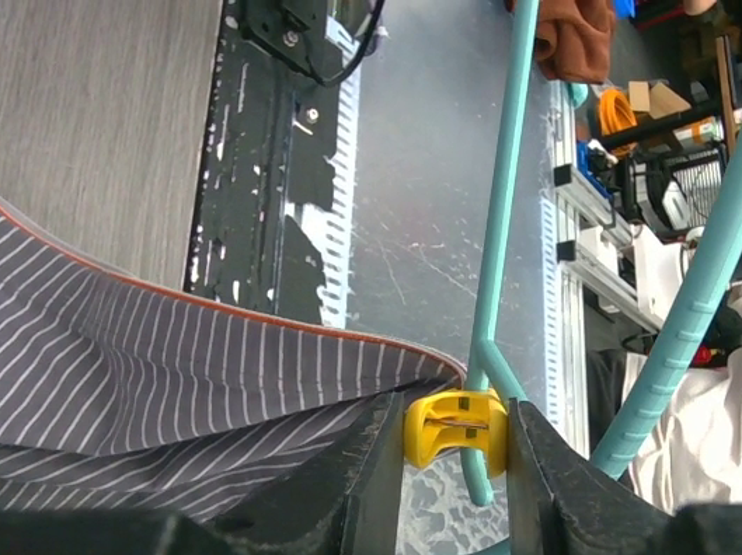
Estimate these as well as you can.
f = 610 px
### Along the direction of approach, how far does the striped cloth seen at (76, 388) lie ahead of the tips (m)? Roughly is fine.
0.08 metres.

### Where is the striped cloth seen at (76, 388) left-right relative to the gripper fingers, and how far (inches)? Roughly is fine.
Left 7 inches.

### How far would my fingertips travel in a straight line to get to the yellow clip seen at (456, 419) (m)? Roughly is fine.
0.02 metres.

